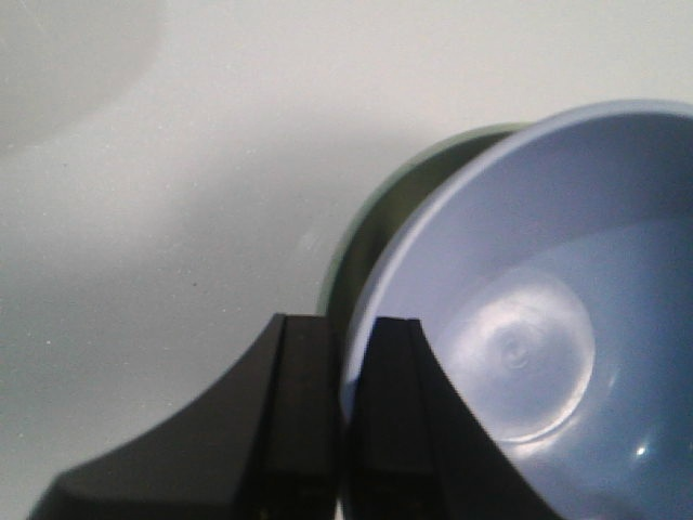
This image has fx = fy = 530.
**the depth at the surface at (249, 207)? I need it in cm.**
The surface at (249, 207) sits about 19.2 centimetres away.

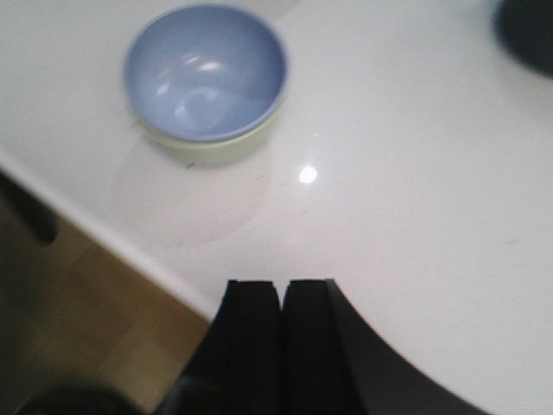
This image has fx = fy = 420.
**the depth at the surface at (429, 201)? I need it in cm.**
The surface at (429, 201) sits about 37.8 centimetres away.

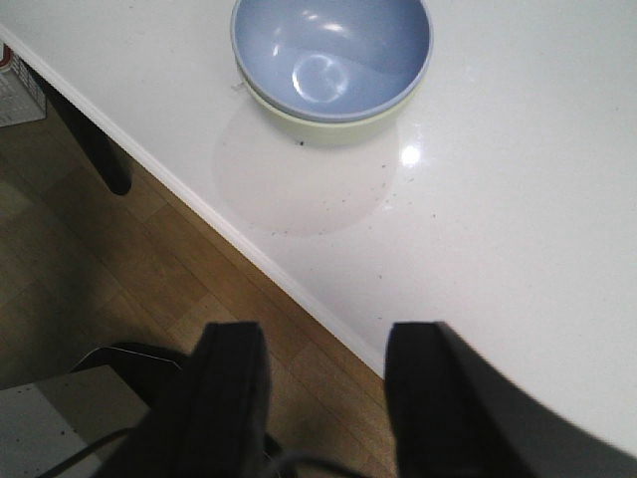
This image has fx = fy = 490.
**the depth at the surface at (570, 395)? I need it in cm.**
The surface at (570, 395) sits about 30.6 centimetres away.

